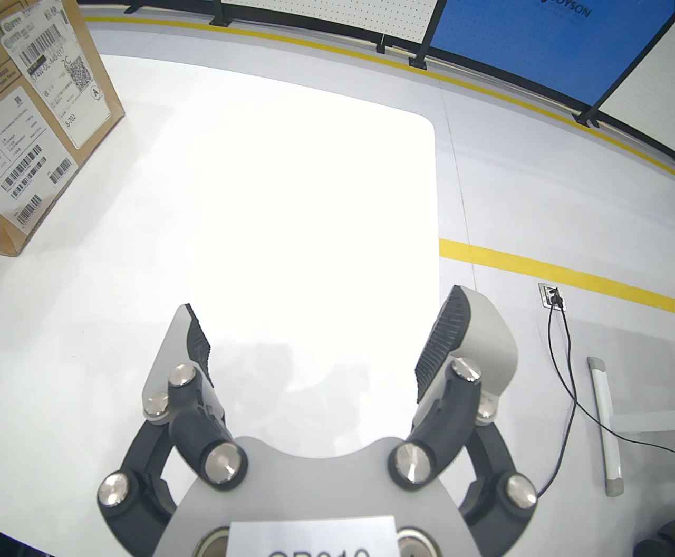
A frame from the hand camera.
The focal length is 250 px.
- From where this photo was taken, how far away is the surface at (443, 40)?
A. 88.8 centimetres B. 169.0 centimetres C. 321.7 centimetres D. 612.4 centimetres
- B
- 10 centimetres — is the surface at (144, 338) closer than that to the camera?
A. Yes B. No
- B
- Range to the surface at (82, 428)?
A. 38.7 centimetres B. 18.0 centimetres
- B
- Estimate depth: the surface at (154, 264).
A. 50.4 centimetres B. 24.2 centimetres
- B
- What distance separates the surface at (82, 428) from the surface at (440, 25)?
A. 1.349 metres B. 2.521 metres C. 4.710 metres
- B
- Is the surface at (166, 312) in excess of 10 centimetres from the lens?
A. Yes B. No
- A
